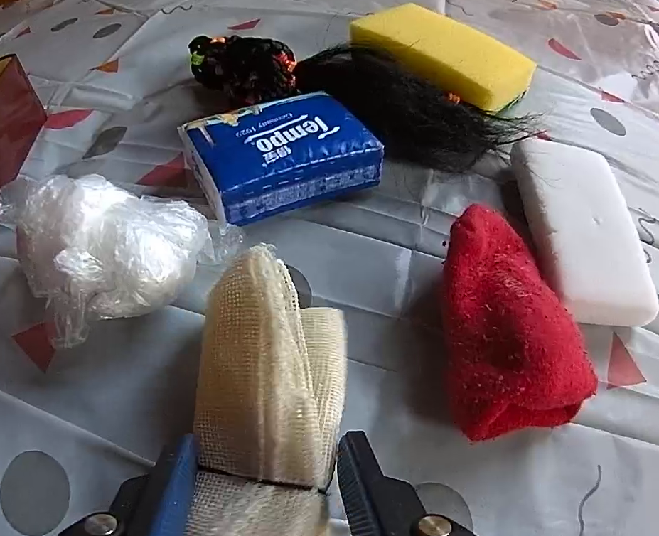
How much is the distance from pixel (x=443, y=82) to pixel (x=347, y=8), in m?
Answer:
0.178 meters
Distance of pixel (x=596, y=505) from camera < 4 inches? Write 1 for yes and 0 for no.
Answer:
0
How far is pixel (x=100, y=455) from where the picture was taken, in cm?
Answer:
12.2 centimeters
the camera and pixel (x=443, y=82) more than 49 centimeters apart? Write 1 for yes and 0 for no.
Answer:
0
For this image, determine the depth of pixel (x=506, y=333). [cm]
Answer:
12.6 centimeters
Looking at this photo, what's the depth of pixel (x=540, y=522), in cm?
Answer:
12.0 centimeters
